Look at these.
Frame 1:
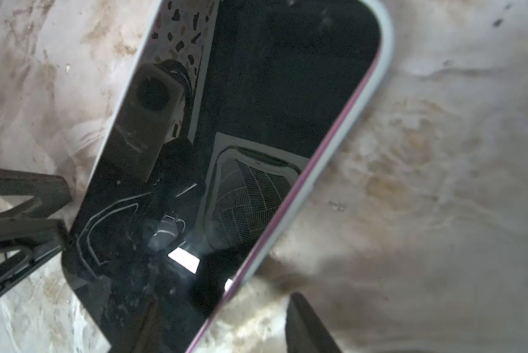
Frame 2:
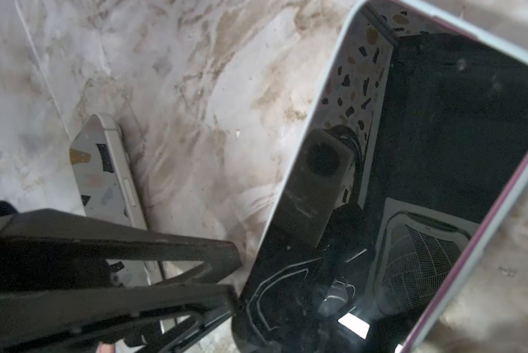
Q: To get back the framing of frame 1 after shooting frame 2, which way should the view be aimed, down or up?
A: down
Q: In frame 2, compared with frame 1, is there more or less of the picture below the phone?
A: less
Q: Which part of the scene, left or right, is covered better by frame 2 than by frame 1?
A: left
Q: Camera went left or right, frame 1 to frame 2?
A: left
